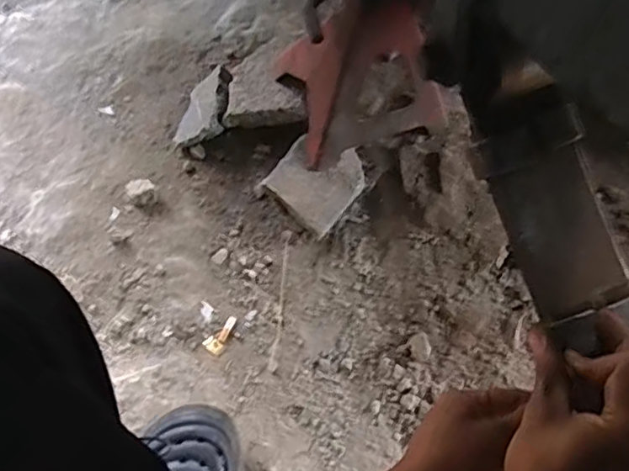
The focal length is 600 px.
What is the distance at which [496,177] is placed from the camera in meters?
0.404

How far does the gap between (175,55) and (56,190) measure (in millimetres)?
246

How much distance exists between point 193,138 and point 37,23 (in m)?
0.323

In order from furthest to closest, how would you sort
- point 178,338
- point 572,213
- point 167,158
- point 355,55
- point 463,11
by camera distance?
point 167,158 > point 178,338 > point 355,55 > point 572,213 > point 463,11

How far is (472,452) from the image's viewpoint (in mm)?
366

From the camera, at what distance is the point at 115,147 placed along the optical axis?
0.797 metres

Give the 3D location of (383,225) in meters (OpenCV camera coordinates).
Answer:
(0.082, -0.012, 0.714)

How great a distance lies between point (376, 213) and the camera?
2.368ft

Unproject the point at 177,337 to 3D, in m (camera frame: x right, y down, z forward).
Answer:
(-0.158, 0.118, 0.694)

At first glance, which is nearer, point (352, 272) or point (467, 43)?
point (467, 43)

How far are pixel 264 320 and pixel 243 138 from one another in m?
0.235

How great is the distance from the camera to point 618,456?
321 mm

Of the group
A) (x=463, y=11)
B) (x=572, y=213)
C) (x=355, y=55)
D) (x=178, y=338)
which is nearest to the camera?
(x=463, y=11)

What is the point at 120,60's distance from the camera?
83.5 cm

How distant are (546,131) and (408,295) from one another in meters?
0.312

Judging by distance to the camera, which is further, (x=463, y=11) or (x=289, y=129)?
(x=289, y=129)

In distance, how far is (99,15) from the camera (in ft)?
2.849

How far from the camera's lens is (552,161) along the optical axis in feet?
1.307

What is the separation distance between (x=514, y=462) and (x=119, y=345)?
0.490 m

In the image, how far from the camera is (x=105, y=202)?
76.7 centimetres

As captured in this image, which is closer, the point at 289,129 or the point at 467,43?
the point at 467,43

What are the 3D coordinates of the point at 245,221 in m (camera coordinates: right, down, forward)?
(-0.085, -0.017, 0.746)

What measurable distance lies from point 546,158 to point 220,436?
1.334ft
